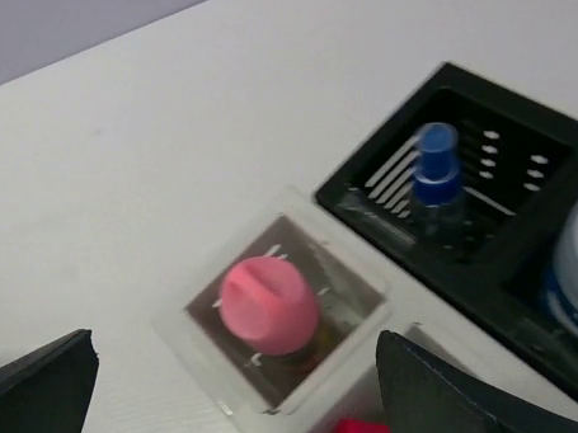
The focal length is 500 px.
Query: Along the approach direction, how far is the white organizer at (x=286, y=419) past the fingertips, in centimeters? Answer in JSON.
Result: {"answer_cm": 1.4}
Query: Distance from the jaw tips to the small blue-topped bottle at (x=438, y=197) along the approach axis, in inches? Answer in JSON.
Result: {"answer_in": 4.4}
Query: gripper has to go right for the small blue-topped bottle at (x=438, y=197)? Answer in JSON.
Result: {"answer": true}
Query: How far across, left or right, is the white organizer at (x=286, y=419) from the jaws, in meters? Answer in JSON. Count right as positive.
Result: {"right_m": 0.020}
